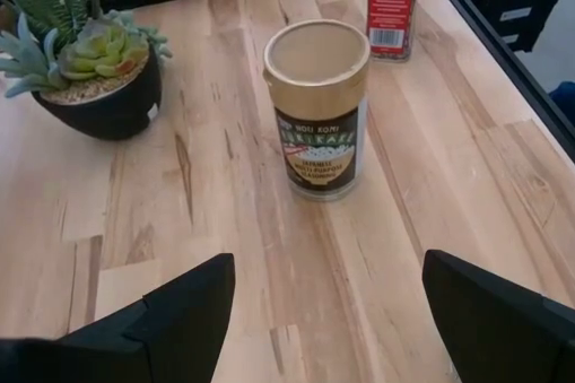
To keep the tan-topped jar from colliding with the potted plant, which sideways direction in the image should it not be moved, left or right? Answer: Left.
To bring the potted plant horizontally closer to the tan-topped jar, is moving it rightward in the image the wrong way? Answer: No.
